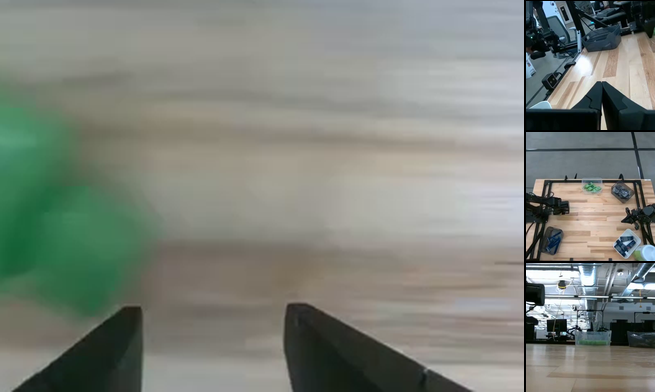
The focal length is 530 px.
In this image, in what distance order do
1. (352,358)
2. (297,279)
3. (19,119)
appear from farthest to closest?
(297,279)
(19,119)
(352,358)

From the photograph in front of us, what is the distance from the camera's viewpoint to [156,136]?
0.108 metres

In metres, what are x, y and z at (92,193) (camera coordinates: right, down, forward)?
(-0.036, -0.001, 0.108)

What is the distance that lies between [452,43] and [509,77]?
0.014 metres

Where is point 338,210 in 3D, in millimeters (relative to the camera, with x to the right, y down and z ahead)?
(16, 3, 119)

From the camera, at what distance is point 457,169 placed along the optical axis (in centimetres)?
12.0

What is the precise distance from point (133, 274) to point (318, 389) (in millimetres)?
50

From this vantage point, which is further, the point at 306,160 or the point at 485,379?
the point at 485,379

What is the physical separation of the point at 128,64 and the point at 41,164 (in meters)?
0.026

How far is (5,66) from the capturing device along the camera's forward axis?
0.323 ft

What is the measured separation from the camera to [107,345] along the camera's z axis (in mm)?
79

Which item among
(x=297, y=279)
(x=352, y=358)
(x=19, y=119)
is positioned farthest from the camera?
(x=297, y=279)

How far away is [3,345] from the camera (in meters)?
0.120

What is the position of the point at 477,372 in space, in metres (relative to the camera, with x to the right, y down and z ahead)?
(0.053, 0.045, 0.140)

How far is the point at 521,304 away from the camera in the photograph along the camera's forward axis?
0.441 ft

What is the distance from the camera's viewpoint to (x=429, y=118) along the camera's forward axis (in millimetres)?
115

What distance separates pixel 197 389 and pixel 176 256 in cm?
3.8

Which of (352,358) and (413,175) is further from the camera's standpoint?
(413,175)

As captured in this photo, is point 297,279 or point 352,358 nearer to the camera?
point 352,358

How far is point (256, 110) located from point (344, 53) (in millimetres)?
20

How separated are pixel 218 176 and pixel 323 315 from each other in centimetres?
3.6

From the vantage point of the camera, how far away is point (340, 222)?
0.120 metres

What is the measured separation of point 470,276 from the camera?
130mm
